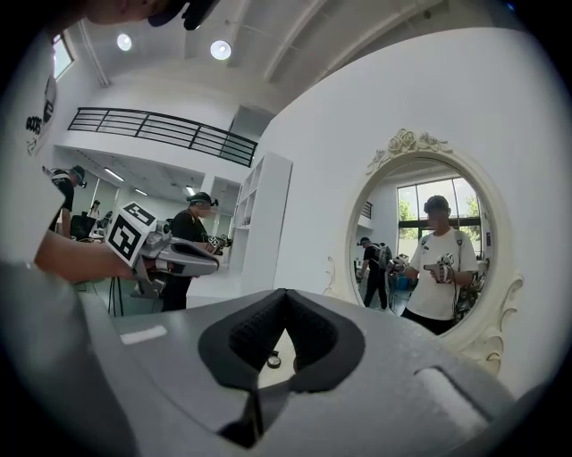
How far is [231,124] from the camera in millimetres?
3255

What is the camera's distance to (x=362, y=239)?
1.606 feet

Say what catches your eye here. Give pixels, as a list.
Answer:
- round pot (272, 361)

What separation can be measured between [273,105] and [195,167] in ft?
10.11

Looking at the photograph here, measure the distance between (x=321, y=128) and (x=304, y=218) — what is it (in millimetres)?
638

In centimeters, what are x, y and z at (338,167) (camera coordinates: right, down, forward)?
(26.0, -28.4, 62.0)

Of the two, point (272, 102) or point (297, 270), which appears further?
point (272, 102)

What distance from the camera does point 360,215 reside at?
49.6 centimetres

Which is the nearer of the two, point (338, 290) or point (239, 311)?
point (239, 311)

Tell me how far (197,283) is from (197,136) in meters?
3.50

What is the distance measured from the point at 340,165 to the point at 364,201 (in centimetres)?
23.4

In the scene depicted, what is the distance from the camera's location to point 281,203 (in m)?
1.07

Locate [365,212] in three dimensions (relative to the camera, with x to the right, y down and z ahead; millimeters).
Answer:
(316, -45, 488)

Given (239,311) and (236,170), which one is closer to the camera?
(239,311)

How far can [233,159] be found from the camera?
3214mm

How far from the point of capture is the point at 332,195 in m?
0.63

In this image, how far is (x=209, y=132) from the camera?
2.84m

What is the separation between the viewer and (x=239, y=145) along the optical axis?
3267 mm
